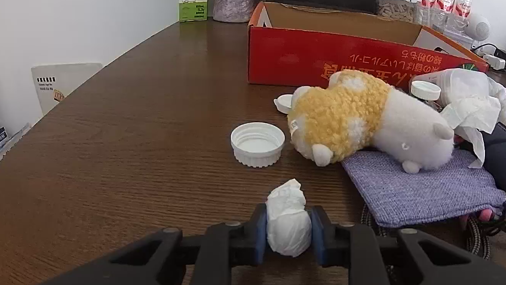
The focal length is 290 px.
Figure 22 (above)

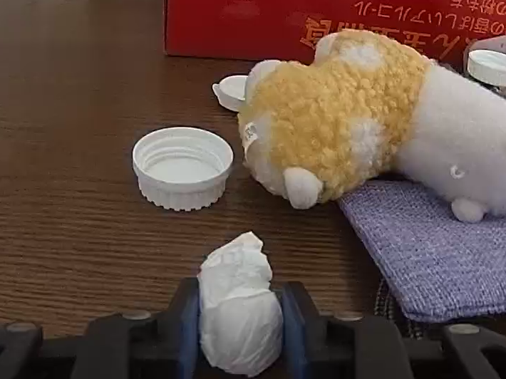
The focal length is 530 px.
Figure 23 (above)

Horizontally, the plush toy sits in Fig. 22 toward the right.
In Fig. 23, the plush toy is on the right.
